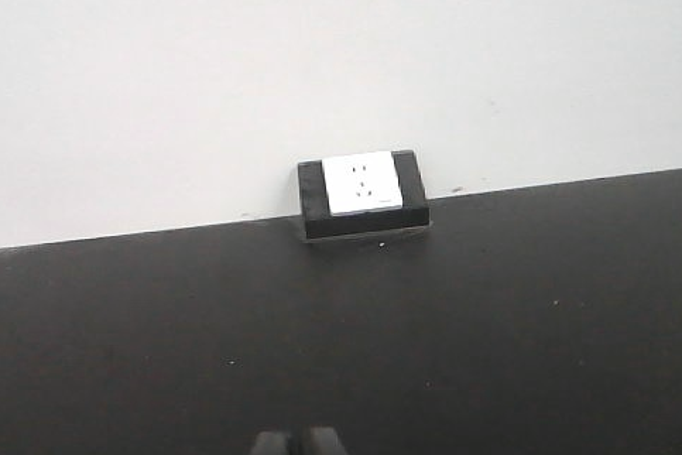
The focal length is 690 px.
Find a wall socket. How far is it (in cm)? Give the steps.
Position in the image: (362, 181)
Opposite edges: (326, 187), (398, 178)
Size in the image = √((398 − 326)² + (187 − 178)²) = 73 px
Physical size ≈ 8.6 cm
Distance = focal length × physical size / size in the image = 690 × 8.6 / 73 = 81.3 cm
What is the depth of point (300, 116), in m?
0.841
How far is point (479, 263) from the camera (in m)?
0.711
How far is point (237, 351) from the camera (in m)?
0.605
